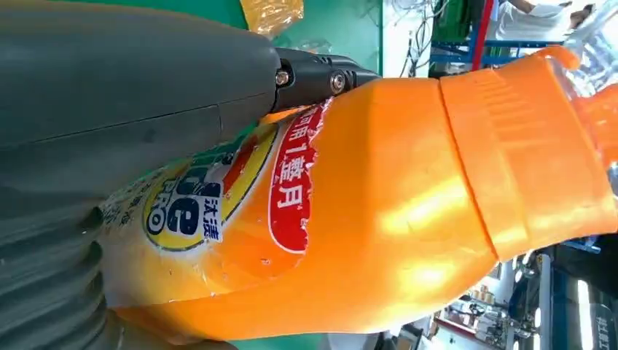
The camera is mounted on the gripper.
what depth is the surface at 352,51 at
(Unit: cm)
=> 62.8
